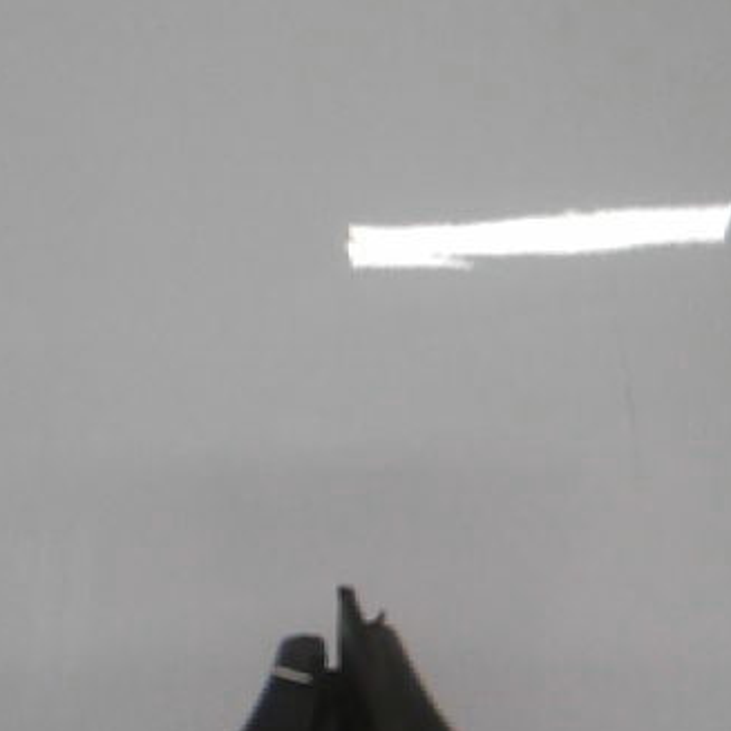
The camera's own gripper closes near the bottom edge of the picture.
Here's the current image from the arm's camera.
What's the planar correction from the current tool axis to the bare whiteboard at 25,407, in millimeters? 102 millimeters to the left, then 53 millimeters down
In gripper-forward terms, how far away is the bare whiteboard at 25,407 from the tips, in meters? roughly 0.238 meters
